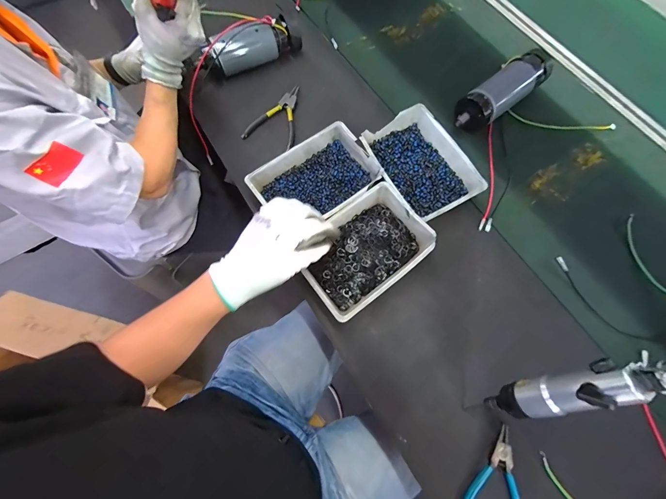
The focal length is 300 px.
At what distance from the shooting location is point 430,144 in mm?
573

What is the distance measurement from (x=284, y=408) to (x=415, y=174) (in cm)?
50.4

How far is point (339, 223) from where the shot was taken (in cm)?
49.9

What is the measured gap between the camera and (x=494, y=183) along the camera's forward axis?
56.1 cm

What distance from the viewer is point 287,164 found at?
21.43 inches

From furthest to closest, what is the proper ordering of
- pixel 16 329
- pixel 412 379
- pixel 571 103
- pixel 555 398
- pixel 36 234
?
pixel 36 234 → pixel 16 329 → pixel 571 103 → pixel 412 379 → pixel 555 398

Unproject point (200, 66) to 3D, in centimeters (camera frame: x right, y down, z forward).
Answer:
(-26.5, -36.7, 59.6)

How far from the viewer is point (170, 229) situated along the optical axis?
68.6 cm

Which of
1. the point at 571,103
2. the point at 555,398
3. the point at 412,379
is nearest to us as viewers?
the point at 555,398

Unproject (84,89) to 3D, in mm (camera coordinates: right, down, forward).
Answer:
(-449, -288, 537)

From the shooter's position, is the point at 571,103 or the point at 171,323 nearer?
the point at 171,323

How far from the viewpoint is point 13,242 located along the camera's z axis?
53.08 inches

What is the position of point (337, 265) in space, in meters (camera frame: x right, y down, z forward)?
(0.007, 0.027, 0.491)

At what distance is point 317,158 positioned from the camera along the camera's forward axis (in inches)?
22.16

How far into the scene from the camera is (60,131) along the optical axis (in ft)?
1.313

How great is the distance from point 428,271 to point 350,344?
17.5cm

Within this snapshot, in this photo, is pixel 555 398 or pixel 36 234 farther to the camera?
pixel 36 234

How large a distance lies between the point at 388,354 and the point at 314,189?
31.2 cm

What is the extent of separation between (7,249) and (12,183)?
1.406m

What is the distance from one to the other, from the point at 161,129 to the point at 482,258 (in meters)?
0.589

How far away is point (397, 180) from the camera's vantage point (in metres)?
0.555

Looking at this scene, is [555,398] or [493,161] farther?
[493,161]

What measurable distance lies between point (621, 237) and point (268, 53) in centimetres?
78.7
